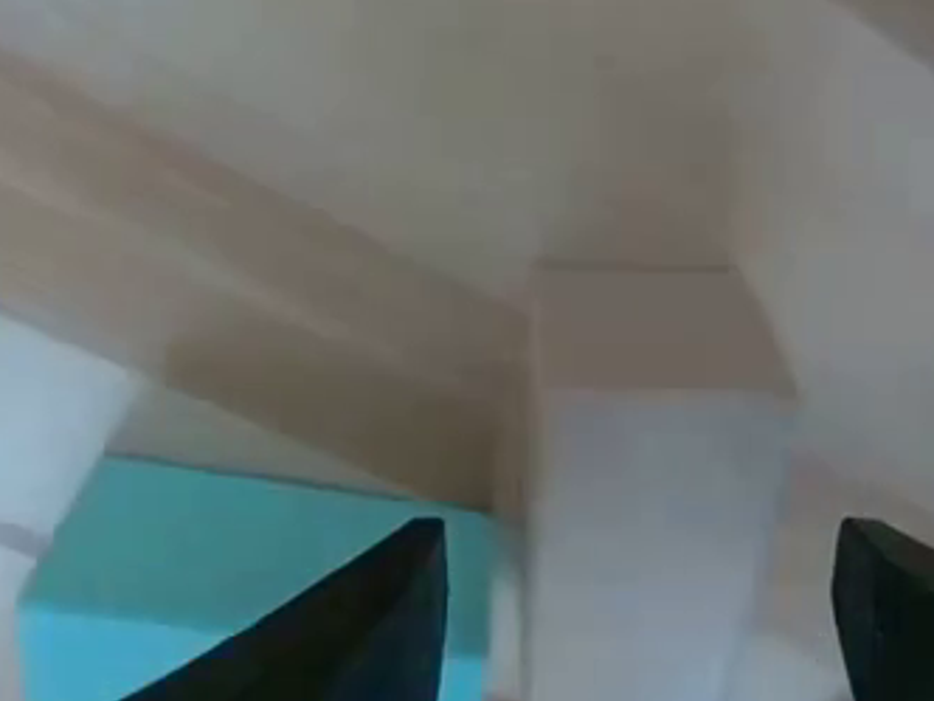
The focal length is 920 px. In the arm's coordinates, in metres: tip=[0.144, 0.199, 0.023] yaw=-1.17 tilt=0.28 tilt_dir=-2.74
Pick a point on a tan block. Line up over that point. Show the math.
Tan block: pixel (648, 541)
Spot straight below the gripper: (646, 562)
Error right in the image ≈ 0.000 m
Error up in the image ≈ 0.010 m
Image right, in the arm's axes = (cos(yaw), sin(yaw)) = (cos(-1.17), sin(-1.17)) = (0.390, -0.921)
Image up, in the arm's axes = (-sin(yaw), cos(yaw)) = (0.921, 0.390)
Move = error right * image right + error up * image up = 0.000 * (0.390, -0.921) + 0.010 * (0.921, 0.390) = (0.009, 0.004) m
Goal = tip + move = (0.144, 0.199) + (0.009, 0.004) = (0.153, 0.203) m
Length of the move = sqrt(0.009^2 + 0.004^2) = 0.010 m
Lined up before the move (within 0.02 m)? 0.010 < 0.02, so yes
